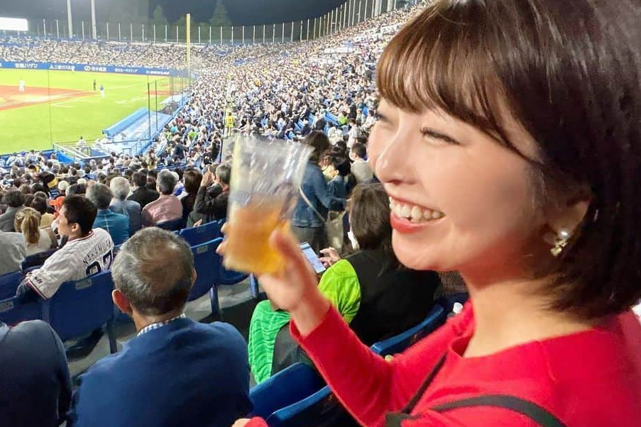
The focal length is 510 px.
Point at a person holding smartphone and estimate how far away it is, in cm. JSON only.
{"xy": [351, 289], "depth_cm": 177.8}
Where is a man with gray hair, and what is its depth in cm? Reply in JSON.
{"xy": [155, 389], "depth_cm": 129.8}
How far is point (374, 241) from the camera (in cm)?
187.8
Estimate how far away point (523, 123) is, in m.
0.656
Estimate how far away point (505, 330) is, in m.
0.739
